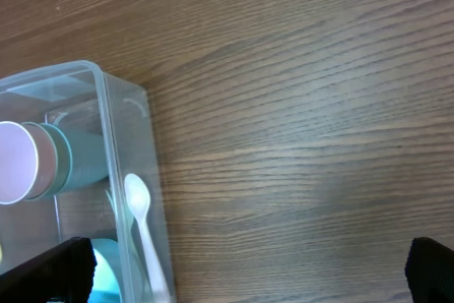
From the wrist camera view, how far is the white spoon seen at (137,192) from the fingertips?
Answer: Approximately 32.0 centimeters.
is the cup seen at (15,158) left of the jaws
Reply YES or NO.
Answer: YES.
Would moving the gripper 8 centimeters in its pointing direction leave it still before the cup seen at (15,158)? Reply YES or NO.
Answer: YES.
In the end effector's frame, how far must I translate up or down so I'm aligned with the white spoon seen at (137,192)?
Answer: Down 15.0 centimeters.
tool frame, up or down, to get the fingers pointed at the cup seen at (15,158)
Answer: Down.
